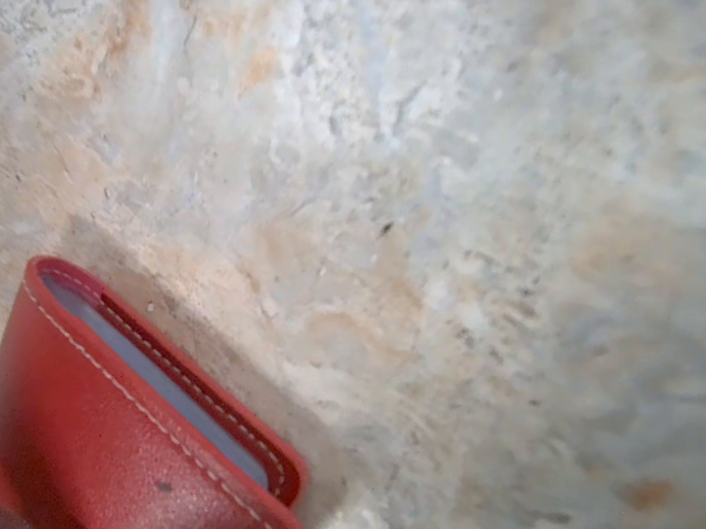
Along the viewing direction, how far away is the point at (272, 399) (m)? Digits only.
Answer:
0.095
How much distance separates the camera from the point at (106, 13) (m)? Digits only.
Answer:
0.110
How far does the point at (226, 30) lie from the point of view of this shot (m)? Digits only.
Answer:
0.101
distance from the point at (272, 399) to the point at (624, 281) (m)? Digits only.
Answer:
0.054
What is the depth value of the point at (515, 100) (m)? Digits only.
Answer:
0.086
